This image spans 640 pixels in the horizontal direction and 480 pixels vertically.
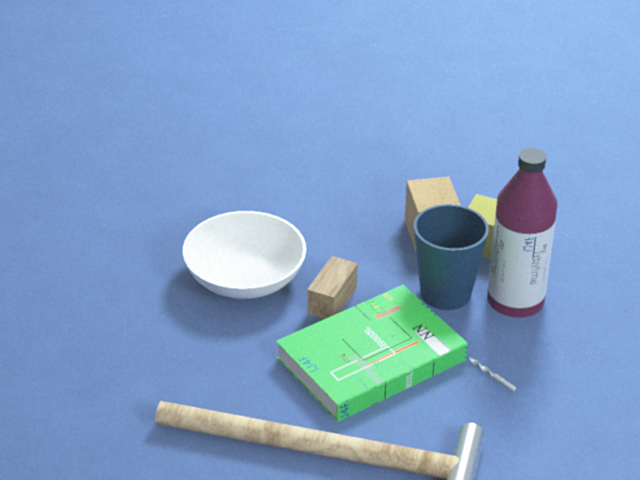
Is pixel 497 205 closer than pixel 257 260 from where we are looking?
Yes

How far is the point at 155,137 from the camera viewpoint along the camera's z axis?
207.2cm

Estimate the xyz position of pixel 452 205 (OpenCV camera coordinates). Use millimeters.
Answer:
(153, -40, 1798)

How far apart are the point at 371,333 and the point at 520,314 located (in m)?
0.184

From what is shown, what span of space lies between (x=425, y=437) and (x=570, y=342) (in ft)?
0.752

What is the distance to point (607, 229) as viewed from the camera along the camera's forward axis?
6.324ft

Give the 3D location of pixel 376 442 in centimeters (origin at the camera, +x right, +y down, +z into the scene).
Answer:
(5.8, 20.9, 160.5)

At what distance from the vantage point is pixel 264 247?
1.875 m

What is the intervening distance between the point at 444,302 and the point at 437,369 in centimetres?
10.7

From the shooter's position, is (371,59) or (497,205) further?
(371,59)

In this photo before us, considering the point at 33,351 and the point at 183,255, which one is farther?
the point at 183,255

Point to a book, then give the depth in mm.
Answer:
(371, 352), 1710 mm

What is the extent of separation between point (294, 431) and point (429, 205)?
1.242 feet

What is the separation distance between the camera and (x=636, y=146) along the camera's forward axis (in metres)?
2.068

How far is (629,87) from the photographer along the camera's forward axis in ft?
7.154

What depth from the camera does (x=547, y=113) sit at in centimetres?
212.7

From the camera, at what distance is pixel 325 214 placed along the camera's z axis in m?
1.945

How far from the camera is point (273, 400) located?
168.6 centimetres
